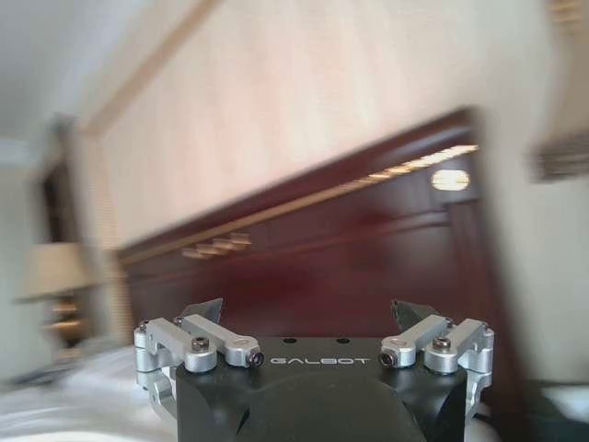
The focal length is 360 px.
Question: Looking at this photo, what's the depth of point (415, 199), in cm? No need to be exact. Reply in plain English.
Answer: Close to 89 cm.

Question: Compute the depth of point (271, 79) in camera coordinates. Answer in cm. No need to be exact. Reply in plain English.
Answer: Close to 131 cm.

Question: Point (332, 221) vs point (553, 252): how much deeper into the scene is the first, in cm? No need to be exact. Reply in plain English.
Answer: Around 27 cm deeper.

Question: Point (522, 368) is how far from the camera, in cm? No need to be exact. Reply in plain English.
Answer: It's 79 cm away.

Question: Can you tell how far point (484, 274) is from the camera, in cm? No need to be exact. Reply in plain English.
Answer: Looks like 80 cm.

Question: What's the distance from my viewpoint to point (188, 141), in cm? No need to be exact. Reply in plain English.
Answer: Maybe 168 cm.

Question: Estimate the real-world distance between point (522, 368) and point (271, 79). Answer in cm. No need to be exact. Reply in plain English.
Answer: About 115 cm, straight-line.

